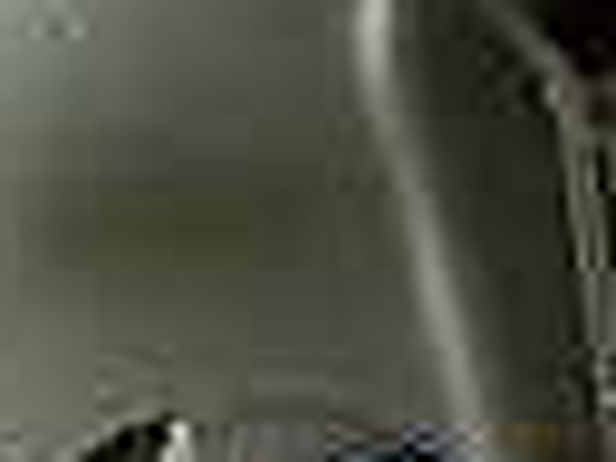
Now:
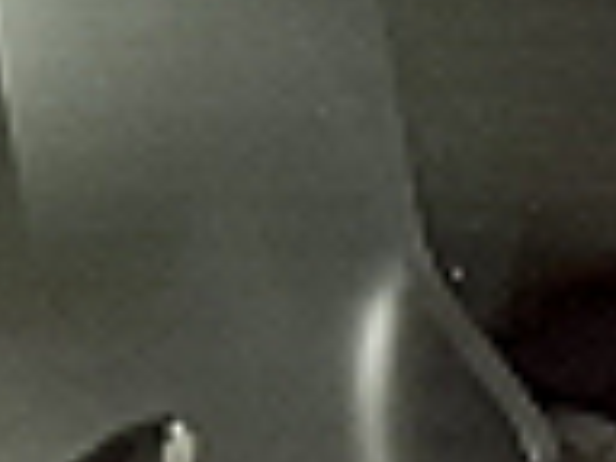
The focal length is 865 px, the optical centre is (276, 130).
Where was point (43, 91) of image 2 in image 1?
out of view
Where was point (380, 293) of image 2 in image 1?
out of view
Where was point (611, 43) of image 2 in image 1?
out of view
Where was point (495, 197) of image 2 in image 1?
out of view
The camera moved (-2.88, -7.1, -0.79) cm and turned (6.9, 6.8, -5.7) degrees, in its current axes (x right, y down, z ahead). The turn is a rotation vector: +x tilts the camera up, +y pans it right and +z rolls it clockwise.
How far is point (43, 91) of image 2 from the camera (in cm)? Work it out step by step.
In image 1: out of view, so can't triangulate
Depth ≈ 22.9 cm
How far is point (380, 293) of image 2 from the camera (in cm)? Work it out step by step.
In image 1: out of view, so can't triangulate
Depth ≈ 28.2 cm
